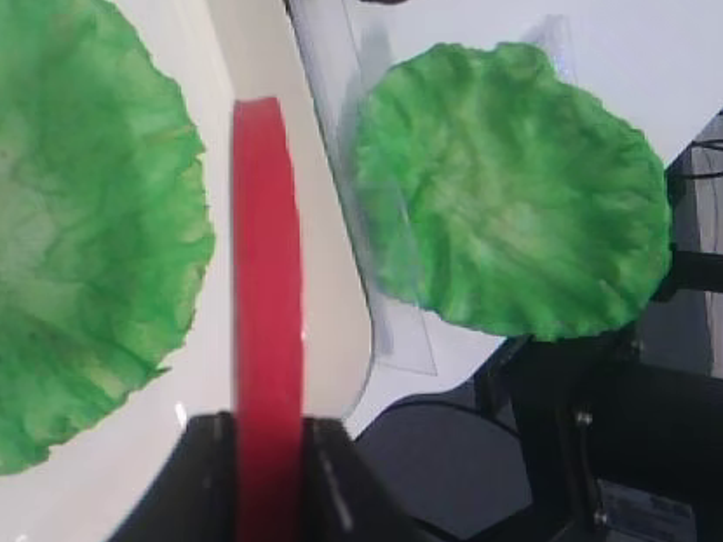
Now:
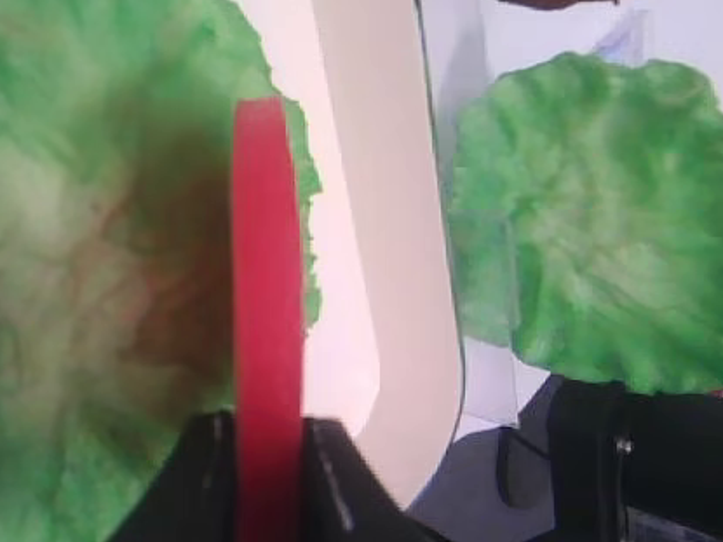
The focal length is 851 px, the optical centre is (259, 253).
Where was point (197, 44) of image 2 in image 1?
[83, 35]
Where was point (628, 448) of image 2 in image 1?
[587, 420]
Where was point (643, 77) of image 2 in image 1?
[497, 57]
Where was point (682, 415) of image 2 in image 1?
[636, 387]
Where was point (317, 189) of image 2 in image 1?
[201, 148]
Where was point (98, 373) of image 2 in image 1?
[16, 285]
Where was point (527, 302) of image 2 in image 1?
[441, 267]
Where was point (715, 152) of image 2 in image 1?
[561, 115]
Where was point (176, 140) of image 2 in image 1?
[70, 107]
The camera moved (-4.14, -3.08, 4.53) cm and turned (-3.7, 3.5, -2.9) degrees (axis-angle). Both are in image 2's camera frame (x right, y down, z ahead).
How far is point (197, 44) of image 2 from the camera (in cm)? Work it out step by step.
In image 1: (83, 35)
Lens distortion: small
With the camera's turn undone = (83, 35) rotated by (3.7, -3.5, 2.9) degrees = (37, -39)
Shift in x = 37 - 197 = -160 px
Pixels from centre = 37 - 259 = -222 px
Depth = (focal length * move right - pixels from centre * move ahead) / shift = (851 * (-4.14) - (-222) * 4.53) / (-160) = (-3523.14 - (-1005.66)) / (-160) = -2517.48 / (-160) = 15.7 cm
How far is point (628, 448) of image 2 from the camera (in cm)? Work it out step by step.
In image 1: (587, 420)
Lens distortion: small
With the camera's turn undone = (587, 420) rotated by (3.7, -3.5, 2.9) degrees = (518, 375)
Shift in x = 518 - 628 = -110 px
Pixels from centre = 518 - 259 = 259 px
Depth = (focal length * move right - pixels from centre * move ahead) / shift = (851 * (-4.14) - 259 * 4.53) / (-110) = (-3523.14 - 1173.27) / (-110) = -4696.41 / (-110) = 42.7 cm
